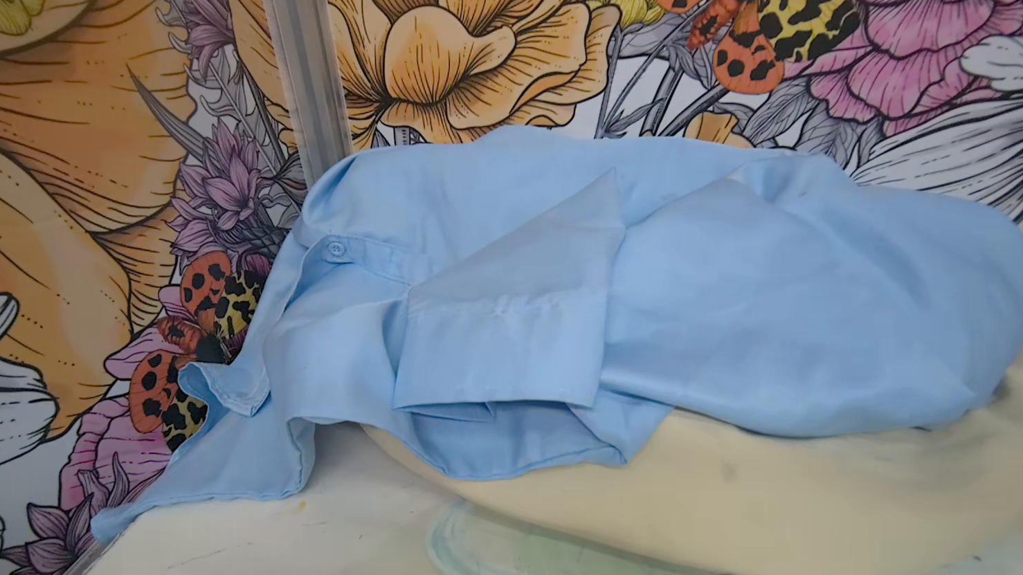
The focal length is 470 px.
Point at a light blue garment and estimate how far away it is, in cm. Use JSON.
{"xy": [522, 289], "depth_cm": 23.4}
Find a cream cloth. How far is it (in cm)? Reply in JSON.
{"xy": [837, 517], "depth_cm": 20.1}
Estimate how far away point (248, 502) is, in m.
0.262
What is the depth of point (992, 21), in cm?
31.0
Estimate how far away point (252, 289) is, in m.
0.410
